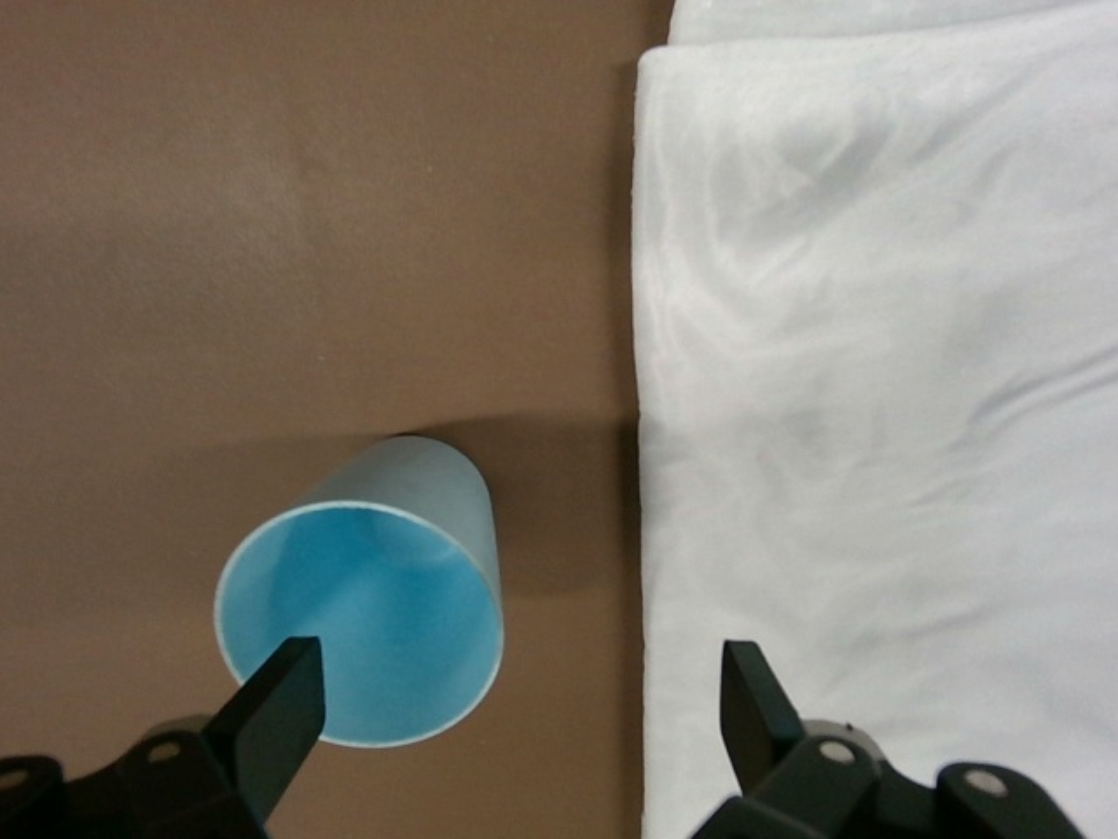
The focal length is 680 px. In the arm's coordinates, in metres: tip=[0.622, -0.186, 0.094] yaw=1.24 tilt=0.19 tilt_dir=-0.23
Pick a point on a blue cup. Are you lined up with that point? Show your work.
Blue cup: at (376, 603)
Where the gripper would land: (532, 517)
Offset right in the image ~ -0.056 m
Offset up in the image ~ -0.021 m
Image right, in the arm's axes = (cos(yaw), sin(yaw)) = (cos(1.24), sin(1.24)) = (0.325, 0.946)
Image up, in the arm's axes = (-sin(yaw), cos(yaw)) = (-0.946, 0.325)
Move = offset right * image right + offset up * image up = -0.056 * (0.325, 0.946) + (-0.021) * (-0.946, 0.325) = (0.002, -0.060) m
Goal = tip + move = (0.622, -0.186) + (0.002, -0.060) = (0.624, -0.246) m
Distance to move = sqrt(0.002**2 + (-0.060)**2) = 0.060 m
Lined up (within 0.02 m)? 0.060 >= 0.02, so no
